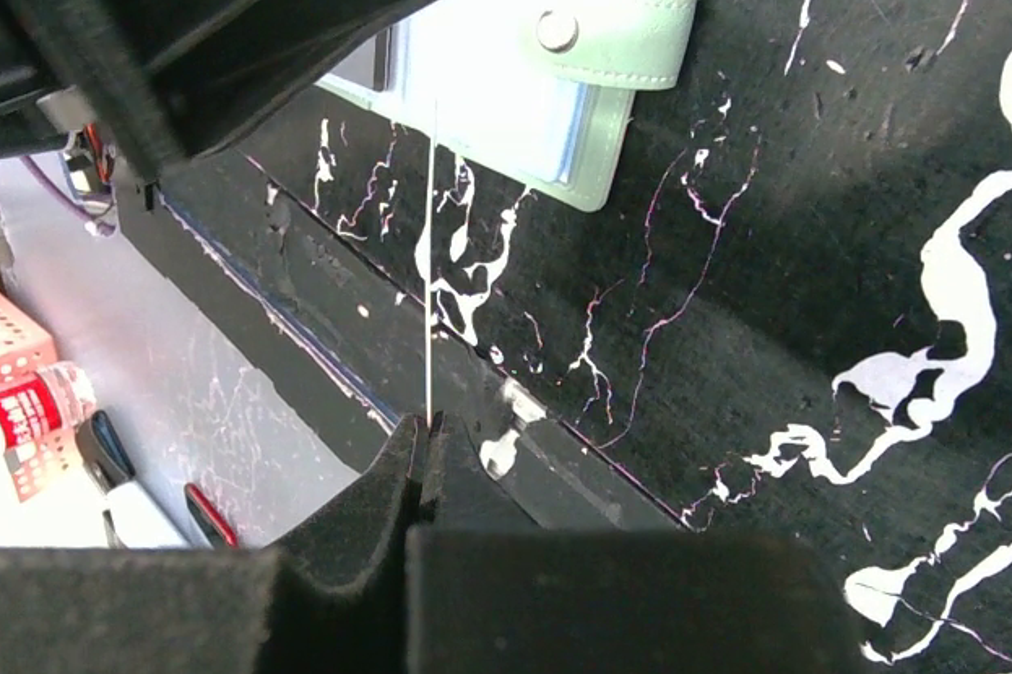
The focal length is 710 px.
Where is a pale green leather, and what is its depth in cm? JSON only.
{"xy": [626, 54], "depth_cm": 16.0}
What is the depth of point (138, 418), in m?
0.616
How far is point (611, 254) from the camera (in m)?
0.207
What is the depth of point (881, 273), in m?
0.158
